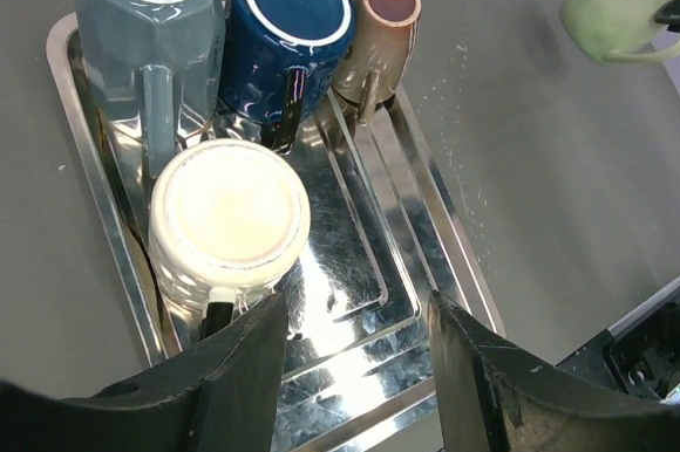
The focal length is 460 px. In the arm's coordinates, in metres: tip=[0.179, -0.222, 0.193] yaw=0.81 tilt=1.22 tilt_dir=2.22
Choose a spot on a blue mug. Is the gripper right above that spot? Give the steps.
Blue mug: at (291, 13)
Spot straight below the gripper: (252, 350)
Error right in the picture ≈ -0.007 m, after correcting for the viewing angle (in raw pixels, the point is right of the landing spot)
Error up in the picture ≈ 0.198 m
Picture right, in the arm's axes = (cos(yaw), sin(yaw)) = (cos(0.81), sin(0.81)) = (0.689, 0.724)
Picture up, in the arm's axes = (-sin(yaw), cos(yaw)) = (-0.724, 0.689)
Move = error right * picture right + error up * picture up = -0.007 * (0.689, 0.724) + 0.198 * (-0.724, 0.689) = (-0.148, 0.131) m
Target = tip + move = (0.179, -0.222) + (-0.148, 0.131) = (0.031, -0.091) m
Distance to move = sqrt((-0.148)^2 + 0.131^2) = 0.198 m
Lined up (within 0.02 m)? 0.198 >= 0.02, so no
